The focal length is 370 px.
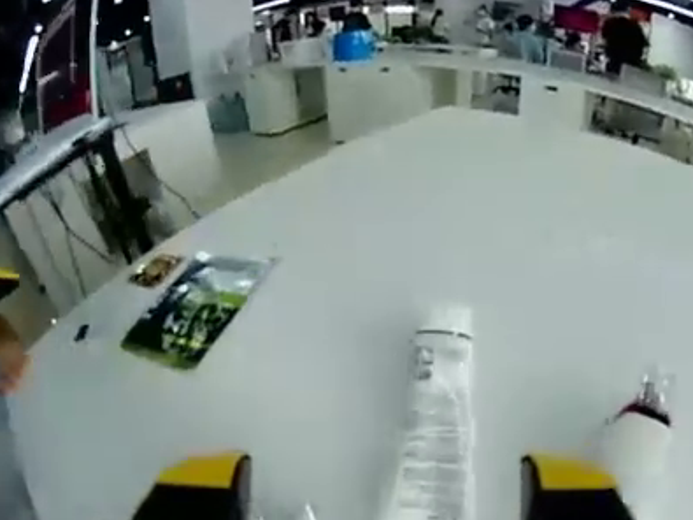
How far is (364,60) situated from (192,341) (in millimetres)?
3002

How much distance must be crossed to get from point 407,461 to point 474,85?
12.142 feet

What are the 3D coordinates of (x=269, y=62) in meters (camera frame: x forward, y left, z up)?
(3.606, 0.885, 2.191)

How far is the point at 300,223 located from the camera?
1.484 feet

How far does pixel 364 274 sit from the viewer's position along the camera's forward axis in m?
0.35

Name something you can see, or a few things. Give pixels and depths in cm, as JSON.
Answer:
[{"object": "small gold packet", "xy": [158, 267], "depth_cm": 41.8}, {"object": "green booklet", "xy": [190, 306], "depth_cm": 34.4}, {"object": "white table", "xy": [532, 218], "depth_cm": 41.2}, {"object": "dark red cap", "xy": [648, 411], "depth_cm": 15.2}, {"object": "long white tube", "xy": [435, 438], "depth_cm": 18.8}]

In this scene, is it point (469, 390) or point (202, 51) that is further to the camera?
point (202, 51)

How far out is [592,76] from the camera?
215.5 cm

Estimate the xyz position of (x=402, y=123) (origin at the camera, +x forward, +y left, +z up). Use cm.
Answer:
(79.9, -12.3, 31.4)

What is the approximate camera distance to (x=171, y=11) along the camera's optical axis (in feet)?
11.33

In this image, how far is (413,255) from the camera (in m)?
0.37

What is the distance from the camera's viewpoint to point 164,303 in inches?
14.08

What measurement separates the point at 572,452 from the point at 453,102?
331.0cm

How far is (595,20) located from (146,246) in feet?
15.63

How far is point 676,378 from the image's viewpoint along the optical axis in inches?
7.76

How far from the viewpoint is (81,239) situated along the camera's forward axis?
4.843 feet

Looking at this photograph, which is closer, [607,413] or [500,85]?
[607,413]

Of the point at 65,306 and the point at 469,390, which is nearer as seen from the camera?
the point at 469,390
